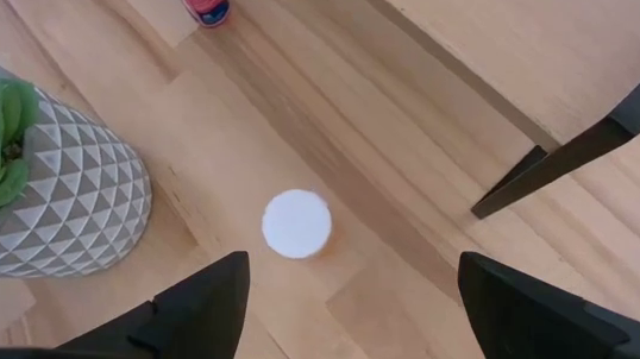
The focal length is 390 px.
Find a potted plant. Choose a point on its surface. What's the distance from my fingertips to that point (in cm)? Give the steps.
Where the fingertips would meet: at (359, 265), depth ≈ 10.9 cm
Potted plant: at (48, 183), depth ≈ 22.3 cm
Forward = object depth - fingertip depth = 22.3 - 10.9 = 11.4 cm
Right of the fingertips ≈ -16.9 cm
Down from the fingertips ≈ -2.8 cm
Straight-line distance = sqrt(forward^2 + right^2 + down^2) = sqrt(11.4^2 + (-16.9)^2 + (-2.8)^2) = 20.6 cm
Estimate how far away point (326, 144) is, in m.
0.33
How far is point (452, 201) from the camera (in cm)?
30.7
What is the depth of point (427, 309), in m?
0.29
